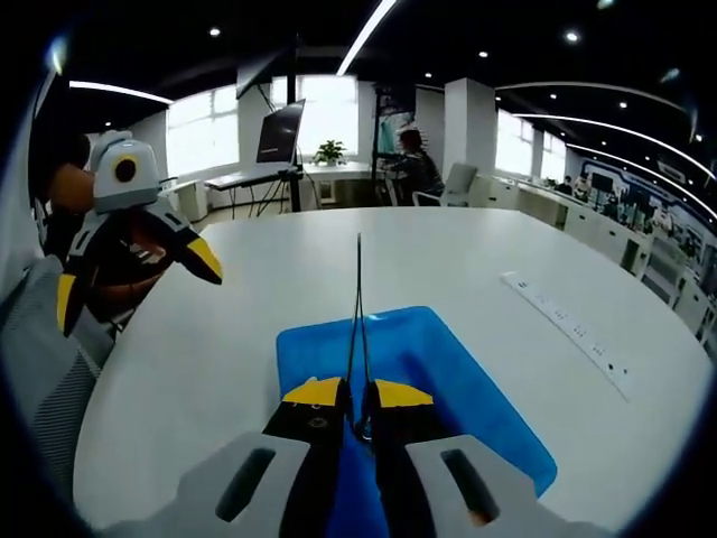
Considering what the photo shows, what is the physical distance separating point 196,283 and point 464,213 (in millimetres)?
737

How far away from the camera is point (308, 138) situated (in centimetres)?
365.4

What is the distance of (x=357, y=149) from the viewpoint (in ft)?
12.925

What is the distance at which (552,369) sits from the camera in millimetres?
170

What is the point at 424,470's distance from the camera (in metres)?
0.044

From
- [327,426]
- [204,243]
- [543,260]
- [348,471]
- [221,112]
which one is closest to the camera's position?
[327,426]

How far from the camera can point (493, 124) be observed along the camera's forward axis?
320.9 cm

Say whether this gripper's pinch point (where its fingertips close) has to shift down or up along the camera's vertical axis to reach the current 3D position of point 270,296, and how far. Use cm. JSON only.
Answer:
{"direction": "up", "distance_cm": 3.3}

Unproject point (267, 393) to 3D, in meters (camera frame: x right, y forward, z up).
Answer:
(-0.076, 0.164, -0.097)

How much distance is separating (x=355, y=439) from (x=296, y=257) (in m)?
0.309

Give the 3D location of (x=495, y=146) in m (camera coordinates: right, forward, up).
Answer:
(2.533, 3.432, 2.394)

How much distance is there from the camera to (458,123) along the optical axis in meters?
3.291

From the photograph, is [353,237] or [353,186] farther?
[353,186]

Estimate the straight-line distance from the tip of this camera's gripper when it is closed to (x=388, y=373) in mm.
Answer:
67

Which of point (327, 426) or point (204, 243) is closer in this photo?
point (327, 426)

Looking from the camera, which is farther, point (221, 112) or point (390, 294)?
point (221, 112)

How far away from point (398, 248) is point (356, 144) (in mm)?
4180

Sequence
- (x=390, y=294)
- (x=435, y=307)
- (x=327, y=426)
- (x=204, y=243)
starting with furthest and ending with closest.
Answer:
(x=390, y=294)
(x=435, y=307)
(x=204, y=243)
(x=327, y=426)

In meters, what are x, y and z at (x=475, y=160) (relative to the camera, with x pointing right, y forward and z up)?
(2.036, 3.490, 2.004)

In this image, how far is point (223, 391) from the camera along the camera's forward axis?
15.7 cm

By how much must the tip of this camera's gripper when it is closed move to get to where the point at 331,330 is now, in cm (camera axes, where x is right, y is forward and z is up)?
(-2.5, 4.1, 2.1)

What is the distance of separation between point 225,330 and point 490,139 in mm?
4737

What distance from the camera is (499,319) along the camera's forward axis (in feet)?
0.809

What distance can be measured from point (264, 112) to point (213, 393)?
4.639 meters

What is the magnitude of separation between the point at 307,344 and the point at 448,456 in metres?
0.129

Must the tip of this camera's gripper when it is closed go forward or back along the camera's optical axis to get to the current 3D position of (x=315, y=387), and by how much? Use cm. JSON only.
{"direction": "back", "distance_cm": 3.1}

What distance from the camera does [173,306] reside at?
0.817ft
